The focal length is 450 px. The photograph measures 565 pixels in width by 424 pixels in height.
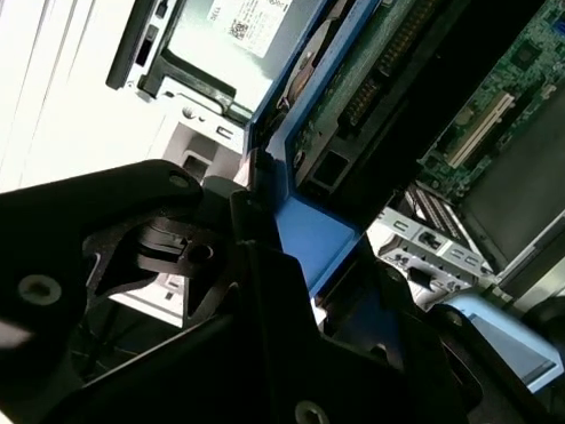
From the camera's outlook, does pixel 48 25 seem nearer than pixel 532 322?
Yes

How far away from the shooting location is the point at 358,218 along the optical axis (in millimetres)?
131

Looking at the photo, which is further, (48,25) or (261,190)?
(48,25)

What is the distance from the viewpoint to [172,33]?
291 mm

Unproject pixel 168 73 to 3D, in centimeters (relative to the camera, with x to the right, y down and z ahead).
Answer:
(-7.4, -9.0, 29.4)

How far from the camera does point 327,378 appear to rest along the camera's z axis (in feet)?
0.246

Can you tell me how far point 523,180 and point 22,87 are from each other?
1.657ft

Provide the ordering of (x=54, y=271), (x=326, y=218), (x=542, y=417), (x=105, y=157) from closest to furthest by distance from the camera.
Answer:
(x=54, y=271) < (x=542, y=417) < (x=326, y=218) < (x=105, y=157)

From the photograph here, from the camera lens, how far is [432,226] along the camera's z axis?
355 millimetres

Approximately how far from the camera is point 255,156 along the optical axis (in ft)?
0.515

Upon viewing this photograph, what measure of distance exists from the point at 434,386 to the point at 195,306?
0.055m

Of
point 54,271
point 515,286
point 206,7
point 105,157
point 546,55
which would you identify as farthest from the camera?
point 105,157

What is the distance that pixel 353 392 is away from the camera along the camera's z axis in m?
0.077

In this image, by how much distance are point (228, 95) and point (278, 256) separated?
23.3 centimetres

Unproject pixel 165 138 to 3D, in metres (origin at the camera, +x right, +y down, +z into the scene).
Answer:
(-0.128, -0.080, 0.494)

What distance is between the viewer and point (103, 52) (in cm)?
44.9

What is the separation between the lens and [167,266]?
0.109 m

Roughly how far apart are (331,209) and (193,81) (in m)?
0.206

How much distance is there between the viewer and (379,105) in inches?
4.72

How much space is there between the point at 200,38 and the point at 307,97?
16.4 cm

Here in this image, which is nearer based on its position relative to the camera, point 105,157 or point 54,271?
point 54,271

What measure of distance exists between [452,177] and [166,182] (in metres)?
0.444

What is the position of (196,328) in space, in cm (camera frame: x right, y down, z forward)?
(-1.6, 2.1, 8.1)
